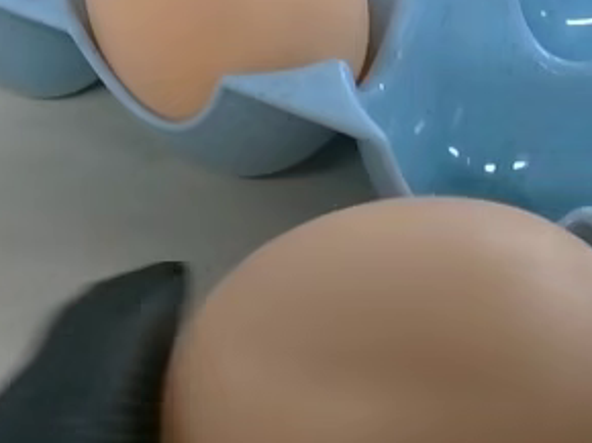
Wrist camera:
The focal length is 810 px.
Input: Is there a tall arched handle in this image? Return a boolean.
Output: false
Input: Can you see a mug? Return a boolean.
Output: false
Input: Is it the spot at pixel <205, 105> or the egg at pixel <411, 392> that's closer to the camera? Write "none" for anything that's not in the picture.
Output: the egg at pixel <411, 392>
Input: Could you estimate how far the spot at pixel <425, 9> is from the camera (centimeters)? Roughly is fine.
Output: ~11 centimetres
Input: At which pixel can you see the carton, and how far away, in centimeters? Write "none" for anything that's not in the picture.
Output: <554, 96>, 12 centimetres
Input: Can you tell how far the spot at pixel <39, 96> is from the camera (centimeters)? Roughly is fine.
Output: ~14 centimetres
